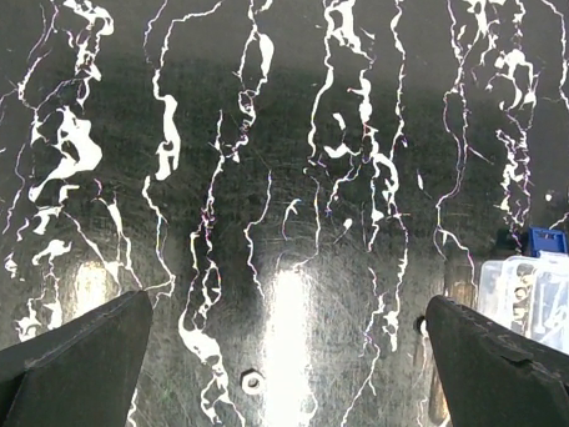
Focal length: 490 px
distance from the surface at <125, 225> to the surface at <381, 96> is roughly 0.19 m
As the crow flies, the surface at <500, 302> to the surface at <545, 330> is 0.04 m.
The distance from the camera to the surface at <381, 96> is 0.33 m.
Judging by eye, the surface at <210, 310> is 0.30 m from the camera.
As the crow flies, the surface at <90, 347> to the surface at <210, 310> is 0.20 m.
From the lens, the surface at <545, 330> is about 0.34 m away.
